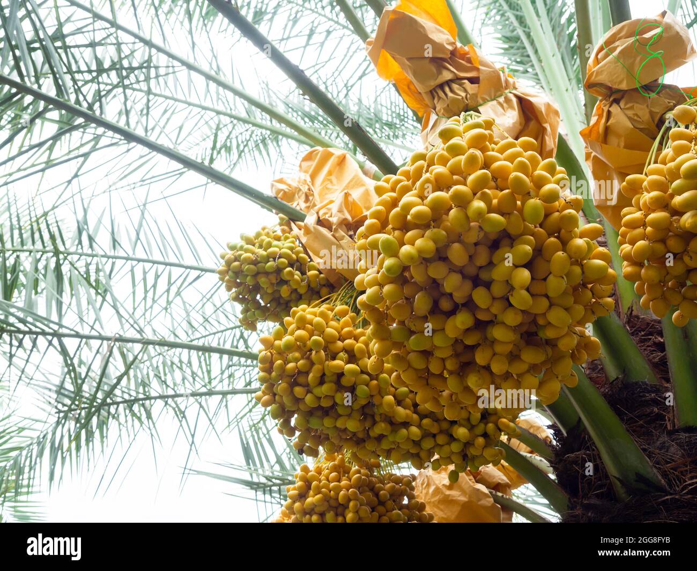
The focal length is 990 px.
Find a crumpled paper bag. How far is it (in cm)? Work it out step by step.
Position in the image: (328, 208)
Edges: (318, 147), (339, 285)
Size in pixels = sqrt((339 - 318)^2 + (285 - 147)^2) = 140 px
Physical size ≈ 28.5 cm
Distance = focal length * physical size / size in pixels = 990 * 28.5 / 140 = 201.5 cm
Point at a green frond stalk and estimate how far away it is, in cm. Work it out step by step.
Position in the image: (613, 442)
Edges: (574, 365), (644, 491)
Size in pixels = sqrt((644 - 574)^2 + (491 - 365)^2) = 144 px
Physical size ≈ 26.5 cm
Distance = focal length * physical size / size in pixels = 990 * 26.5 / 144 = 182.2 cm
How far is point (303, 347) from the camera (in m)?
1.74
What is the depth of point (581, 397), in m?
1.81
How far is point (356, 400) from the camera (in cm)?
171.1
